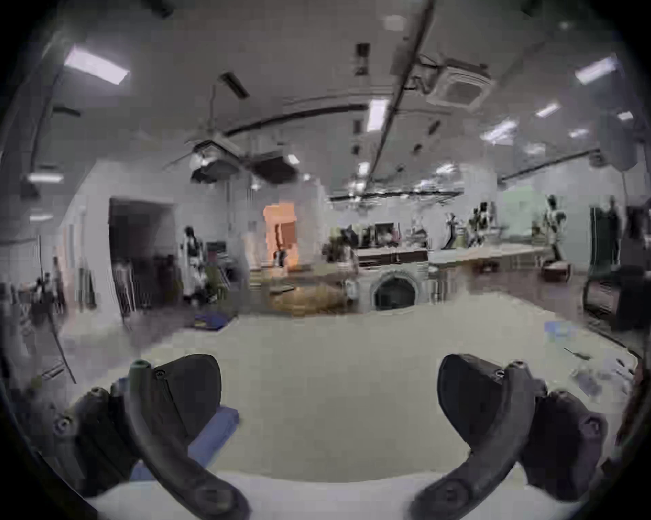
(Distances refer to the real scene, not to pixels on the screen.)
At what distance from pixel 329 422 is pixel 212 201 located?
646.7 cm

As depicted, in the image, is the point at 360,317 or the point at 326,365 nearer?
the point at 326,365

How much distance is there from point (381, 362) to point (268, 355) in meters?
0.452

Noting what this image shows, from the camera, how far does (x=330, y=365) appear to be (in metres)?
0.622

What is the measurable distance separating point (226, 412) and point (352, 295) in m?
1.456

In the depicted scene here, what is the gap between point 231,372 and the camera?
1.952 feet

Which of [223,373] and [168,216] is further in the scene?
[168,216]

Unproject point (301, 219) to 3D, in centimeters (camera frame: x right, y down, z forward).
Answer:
(-81.9, -136.3, 640.2)

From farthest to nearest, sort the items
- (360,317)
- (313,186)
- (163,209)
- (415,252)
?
(313,186)
(163,209)
(415,252)
(360,317)

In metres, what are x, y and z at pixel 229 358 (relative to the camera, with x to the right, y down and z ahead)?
(-0.412, 0.422, 0.700)

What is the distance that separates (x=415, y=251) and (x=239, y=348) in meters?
1.344

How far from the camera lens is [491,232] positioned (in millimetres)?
3185

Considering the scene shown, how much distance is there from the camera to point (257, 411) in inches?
15.91

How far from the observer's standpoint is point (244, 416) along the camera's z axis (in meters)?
0.383

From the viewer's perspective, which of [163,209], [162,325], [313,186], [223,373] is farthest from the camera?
[313,186]

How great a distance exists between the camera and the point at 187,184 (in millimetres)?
5088

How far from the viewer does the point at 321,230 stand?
641.5 cm

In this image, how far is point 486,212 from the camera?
3.155 meters

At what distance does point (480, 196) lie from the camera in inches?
190.08

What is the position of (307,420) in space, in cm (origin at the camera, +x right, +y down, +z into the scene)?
(-4.4, 39.8, 37.3)

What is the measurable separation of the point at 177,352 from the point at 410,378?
1.021 metres

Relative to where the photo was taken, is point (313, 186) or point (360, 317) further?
point (313, 186)

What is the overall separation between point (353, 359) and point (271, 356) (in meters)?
0.335
